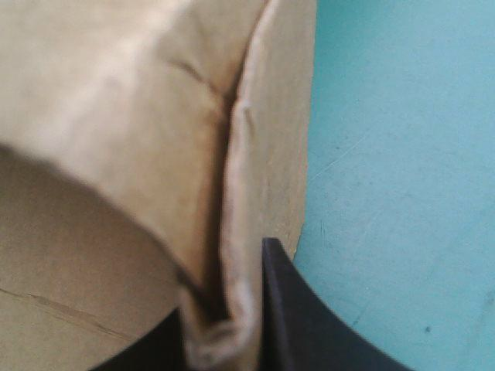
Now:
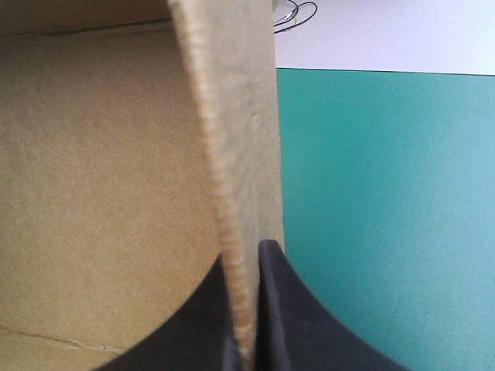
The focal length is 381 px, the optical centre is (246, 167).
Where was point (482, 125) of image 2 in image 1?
out of view
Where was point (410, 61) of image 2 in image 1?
out of view
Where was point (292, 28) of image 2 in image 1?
out of view
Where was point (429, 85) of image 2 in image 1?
out of view
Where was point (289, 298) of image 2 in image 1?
on the gripper
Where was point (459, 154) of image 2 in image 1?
out of view
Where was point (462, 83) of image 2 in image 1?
out of view
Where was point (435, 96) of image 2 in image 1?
out of view
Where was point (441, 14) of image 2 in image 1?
out of view
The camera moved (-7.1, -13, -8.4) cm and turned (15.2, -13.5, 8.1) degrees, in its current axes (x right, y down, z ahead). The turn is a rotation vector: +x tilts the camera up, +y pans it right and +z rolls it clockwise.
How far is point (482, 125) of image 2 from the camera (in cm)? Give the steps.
Match in image 1: out of view, so can't triangulate
Depth by eye ≈ 42.8 cm
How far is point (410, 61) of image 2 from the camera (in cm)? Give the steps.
Match in image 1: out of view, so can't triangulate
Depth by eye ≈ 53.5 cm
